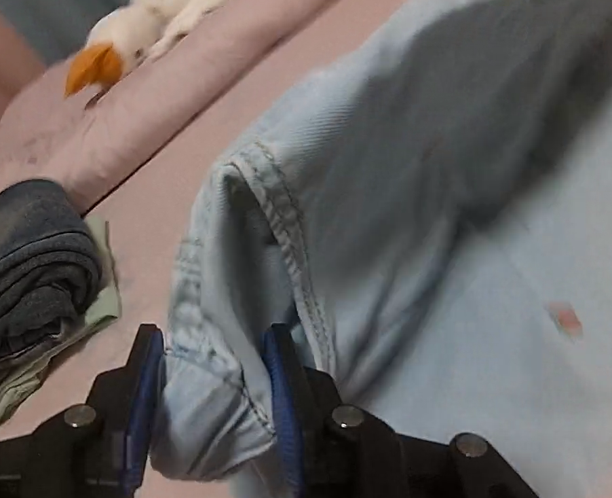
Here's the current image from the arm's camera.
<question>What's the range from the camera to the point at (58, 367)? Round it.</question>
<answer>13 in</answer>
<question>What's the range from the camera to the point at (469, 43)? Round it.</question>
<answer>6 in</answer>
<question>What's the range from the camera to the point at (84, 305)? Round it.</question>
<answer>13 in</answer>
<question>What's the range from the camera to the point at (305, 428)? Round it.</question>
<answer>3 in</answer>
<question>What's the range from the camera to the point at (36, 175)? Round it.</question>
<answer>19 in</answer>
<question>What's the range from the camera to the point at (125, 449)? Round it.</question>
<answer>3 in</answer>
